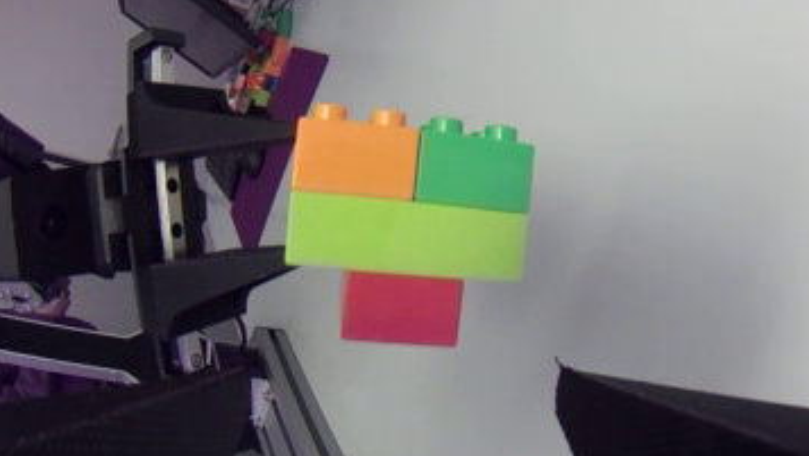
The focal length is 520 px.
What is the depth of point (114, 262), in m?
0.19
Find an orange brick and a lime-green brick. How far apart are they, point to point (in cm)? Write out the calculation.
Orange brick: pixel (352, 153), depth ≈ 12.8 cm
Lime-green brick: pixel (352, 232), depth ≈ 12.9 cm
Offset across the image ≈ 2.0 cm
Depth offset = 12.9 - 12.8 = 0.1 cm
Total distance = sqrt(offset across the image^2 + depth offset^2) = sqrt(2.0^2 + 0.1^2) = 2.0 cm
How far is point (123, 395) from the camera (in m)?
0.07
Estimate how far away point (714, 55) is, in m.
0.23
